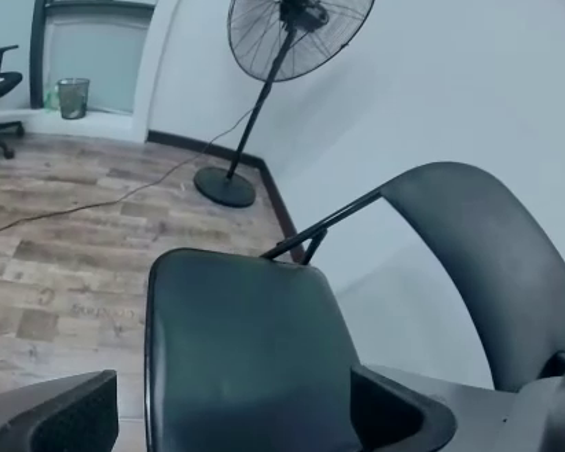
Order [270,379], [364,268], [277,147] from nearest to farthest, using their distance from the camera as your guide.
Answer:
[270,379], [364,268], [277,147]

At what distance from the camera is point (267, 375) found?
245mm

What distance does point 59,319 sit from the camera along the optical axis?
36.5cm

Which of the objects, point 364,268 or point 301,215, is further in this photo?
point 301,215

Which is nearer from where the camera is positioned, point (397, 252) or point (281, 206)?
point (397, 252)

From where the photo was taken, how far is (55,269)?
1.492ft

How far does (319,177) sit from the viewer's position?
111.9 centimetres

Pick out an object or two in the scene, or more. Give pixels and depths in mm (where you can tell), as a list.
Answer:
- seat (244,373): 230 mm
- standing fan (293,24)

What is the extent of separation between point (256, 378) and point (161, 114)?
1.63m

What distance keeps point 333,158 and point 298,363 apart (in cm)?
97.1

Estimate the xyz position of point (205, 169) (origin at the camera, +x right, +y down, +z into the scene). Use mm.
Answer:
(-490, -387, 1324)

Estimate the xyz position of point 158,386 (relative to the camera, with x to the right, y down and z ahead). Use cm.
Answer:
(-13.5, 18.0, 16.2)

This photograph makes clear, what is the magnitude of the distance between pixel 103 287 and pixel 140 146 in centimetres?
114.7

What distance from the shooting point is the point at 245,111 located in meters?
1.46

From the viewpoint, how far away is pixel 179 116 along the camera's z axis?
1.31m

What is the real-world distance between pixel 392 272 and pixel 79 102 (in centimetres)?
206.4

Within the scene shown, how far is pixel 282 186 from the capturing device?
142.2 cm

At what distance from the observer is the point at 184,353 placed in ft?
0.68
